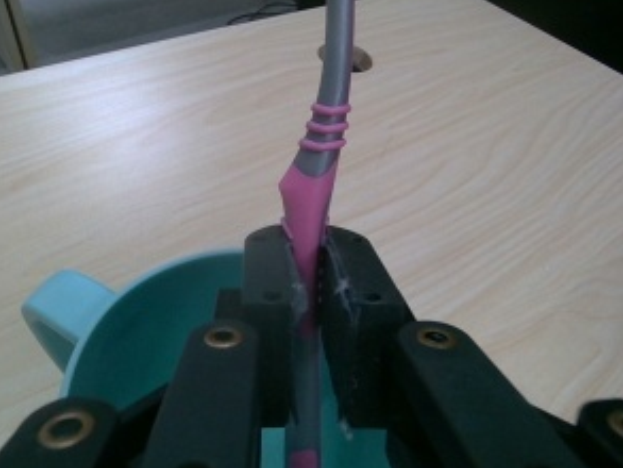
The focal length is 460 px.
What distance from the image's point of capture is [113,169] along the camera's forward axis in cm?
27.4

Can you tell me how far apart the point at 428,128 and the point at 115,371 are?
12.20 inches

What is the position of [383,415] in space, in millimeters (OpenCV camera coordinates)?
(12, 32, 83)

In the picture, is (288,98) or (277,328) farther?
(288,98)

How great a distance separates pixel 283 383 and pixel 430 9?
53.0cm

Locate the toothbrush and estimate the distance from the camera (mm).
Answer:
[317, 162], 100 mm

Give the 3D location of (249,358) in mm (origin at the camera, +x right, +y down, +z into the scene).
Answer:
(-9, 18, 66)

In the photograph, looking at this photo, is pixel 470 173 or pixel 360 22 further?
pixel 360 22

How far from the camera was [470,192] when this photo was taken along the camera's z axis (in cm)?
32.9

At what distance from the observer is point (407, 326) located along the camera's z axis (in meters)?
0.077

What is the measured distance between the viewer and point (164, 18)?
5.611ft

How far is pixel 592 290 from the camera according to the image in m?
0.293

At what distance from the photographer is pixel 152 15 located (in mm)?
1698

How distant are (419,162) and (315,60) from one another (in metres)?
0.138

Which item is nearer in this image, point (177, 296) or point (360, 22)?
point (177, 296)

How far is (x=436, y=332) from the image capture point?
76mm

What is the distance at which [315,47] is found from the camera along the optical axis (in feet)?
1.362

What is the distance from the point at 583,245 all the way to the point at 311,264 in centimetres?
27.3
